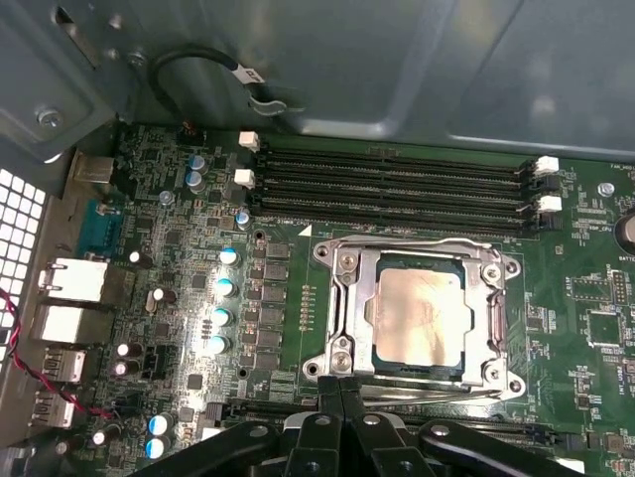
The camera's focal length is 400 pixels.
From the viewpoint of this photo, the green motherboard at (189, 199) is 20.1 centimetres away.
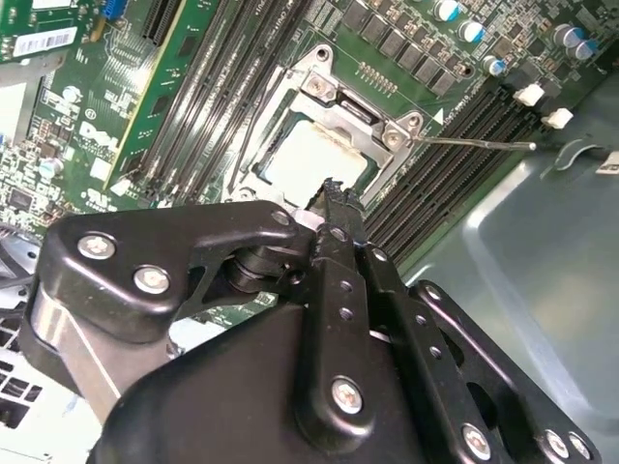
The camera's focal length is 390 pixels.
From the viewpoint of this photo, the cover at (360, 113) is 18.7 centimetres away.
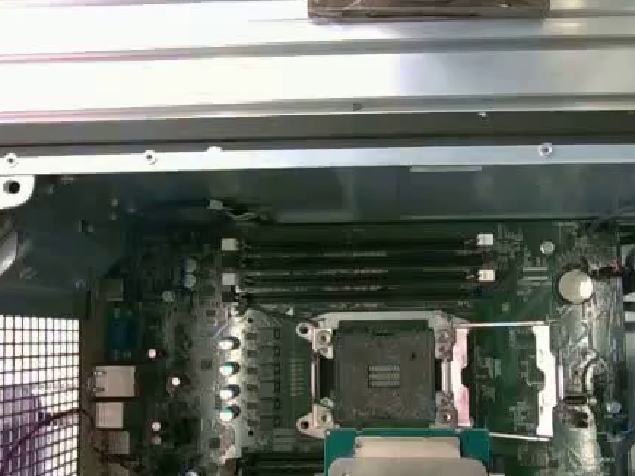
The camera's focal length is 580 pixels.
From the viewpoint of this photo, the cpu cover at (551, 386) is 32.1 centimetres away.
